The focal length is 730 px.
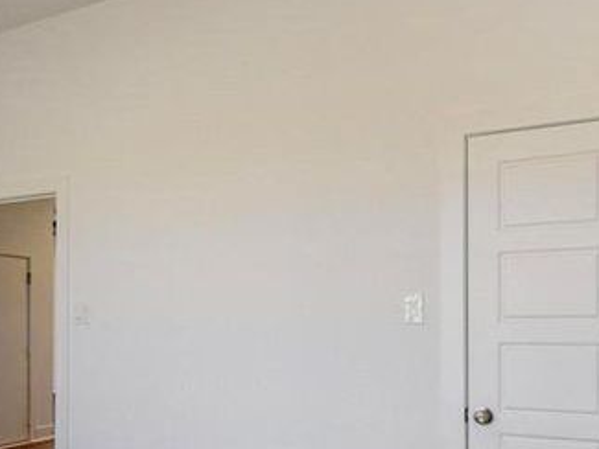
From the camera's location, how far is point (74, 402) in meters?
3.84

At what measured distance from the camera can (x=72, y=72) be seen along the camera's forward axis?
13.5ft

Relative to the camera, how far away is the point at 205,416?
3.57 meters

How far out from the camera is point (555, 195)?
316cm

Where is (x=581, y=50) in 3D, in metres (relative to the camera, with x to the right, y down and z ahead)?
(1.00, -0.63, 3.22)

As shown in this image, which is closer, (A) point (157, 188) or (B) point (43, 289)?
(A) point (157, 188)

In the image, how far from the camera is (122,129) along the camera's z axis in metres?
3.94

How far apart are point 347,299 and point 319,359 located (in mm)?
302

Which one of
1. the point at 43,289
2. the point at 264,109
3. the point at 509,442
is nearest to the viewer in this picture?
the point at 509,442

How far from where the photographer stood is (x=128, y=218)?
12.7 ft

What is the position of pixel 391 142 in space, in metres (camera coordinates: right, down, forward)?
(0.36, -0.33, 3.41)

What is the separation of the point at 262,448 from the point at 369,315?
0.81 m

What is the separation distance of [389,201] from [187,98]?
3.90 ft

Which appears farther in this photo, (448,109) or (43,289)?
(43,289)

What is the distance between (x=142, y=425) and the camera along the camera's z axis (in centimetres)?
369

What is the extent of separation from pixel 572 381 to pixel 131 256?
209 centimetres

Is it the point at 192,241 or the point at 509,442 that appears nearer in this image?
the point at 509,442

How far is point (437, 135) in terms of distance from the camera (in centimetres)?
335

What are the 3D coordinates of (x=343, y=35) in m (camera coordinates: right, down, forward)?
(0.15, -0.83, 3.57)

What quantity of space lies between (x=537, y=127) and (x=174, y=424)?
6.82ft

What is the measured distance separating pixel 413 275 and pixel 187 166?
1260 mm

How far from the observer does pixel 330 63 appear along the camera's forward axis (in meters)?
3.57

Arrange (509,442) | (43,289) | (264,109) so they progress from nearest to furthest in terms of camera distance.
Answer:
(509,442) < (264,109) < (43,289)
